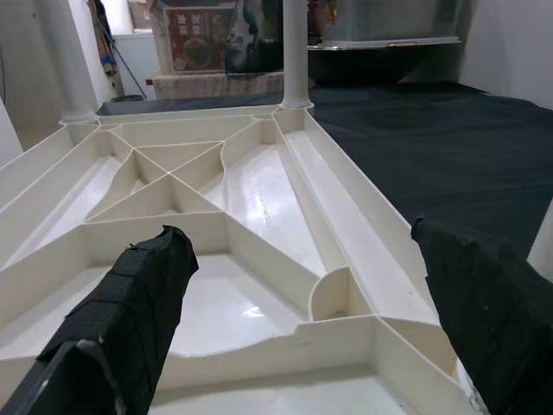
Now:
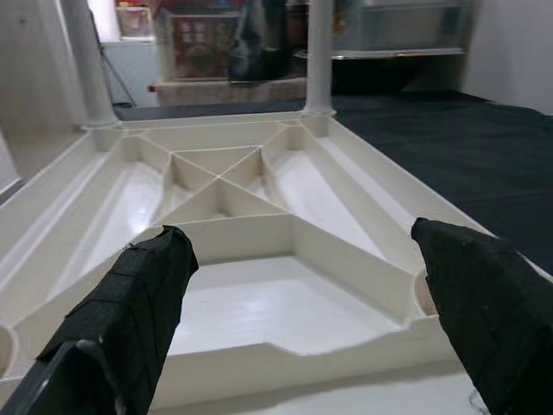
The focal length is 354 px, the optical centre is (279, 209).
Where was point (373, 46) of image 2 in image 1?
[366, 36]
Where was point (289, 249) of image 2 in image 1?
[225, 247]
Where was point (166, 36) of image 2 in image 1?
[163, 29]
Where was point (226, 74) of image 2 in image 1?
[223, 67]
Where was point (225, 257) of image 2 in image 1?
hidden
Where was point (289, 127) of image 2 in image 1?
[261, 121]
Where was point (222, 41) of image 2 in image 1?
[219, 33]
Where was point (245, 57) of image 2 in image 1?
[242, 49]
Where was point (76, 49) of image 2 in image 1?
[46, 45]
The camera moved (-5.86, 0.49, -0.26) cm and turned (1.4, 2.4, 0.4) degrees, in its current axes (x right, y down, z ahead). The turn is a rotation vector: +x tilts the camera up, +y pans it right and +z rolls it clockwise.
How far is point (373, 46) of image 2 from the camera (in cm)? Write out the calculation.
In image 1: (366, 36)
Lens distortion: small
Corrected for the turn = (366, 36) rotated by (-1.4, -2.4, -0.4) degrees = (348, 48)
Disparity in x = 348 - 373 = -25 px
Pixels from centre = 348 - 279 = 69 px
Depth = (focal length · move right - pixels from centre · move ahead) / disparity = (354 · (-5.86) - 69 · (-0.26)) / (-25) = (-2074.44 - (-17.94)) / (-25) = -2056.5 / (-25) = 82.3 cm
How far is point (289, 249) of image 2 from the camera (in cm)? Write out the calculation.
In image 1: (225, 247)
Lens distortion: small
Corrected for the turn = (225, 247) rotated by (-1.4, -2.4, -0.4) degrees = (210, 257)
Disparity in x = 210 - 289 = -79 px
Pixels from centre = 210 - 279 = -69 px
Depth = (focal length · move right - pixels from centre · move ahead) / disparity = (354 · (-5.86) - (-69) · (-0.26)) / (-79) = (-2074.44 - 17.94) / (-79) = -2092.38 / (-79) = 26.5 cm
